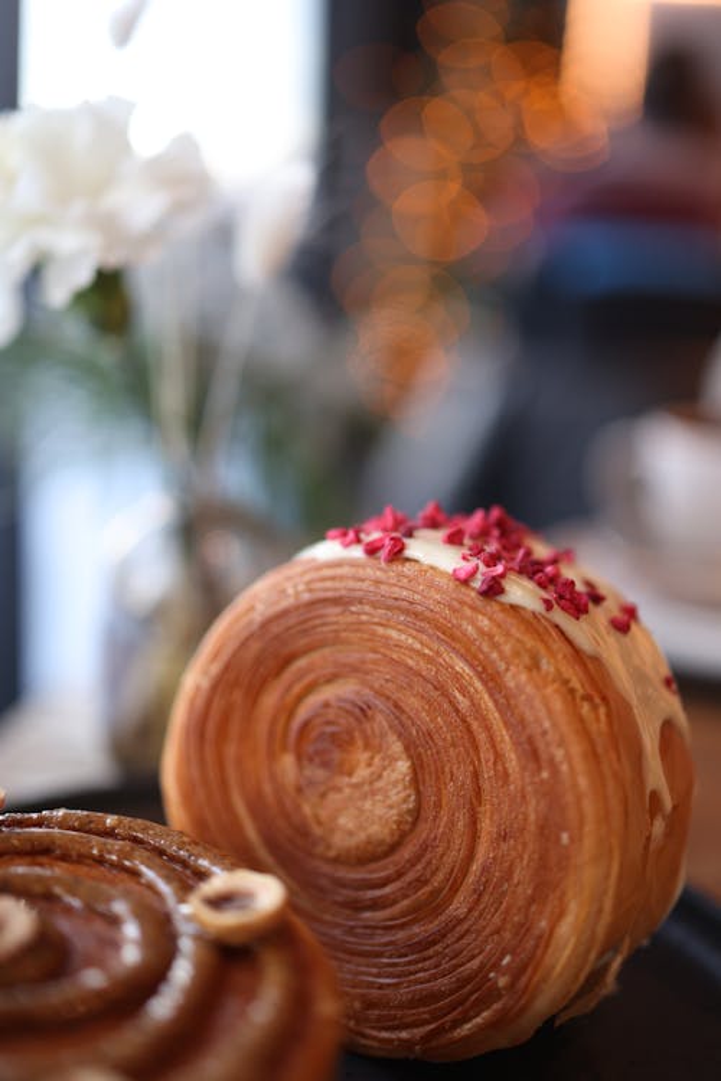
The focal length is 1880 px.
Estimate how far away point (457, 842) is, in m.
0.382
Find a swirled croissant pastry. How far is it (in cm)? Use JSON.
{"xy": [443, 773], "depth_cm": 38.5}
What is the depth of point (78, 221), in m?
0.454
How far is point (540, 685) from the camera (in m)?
0.374
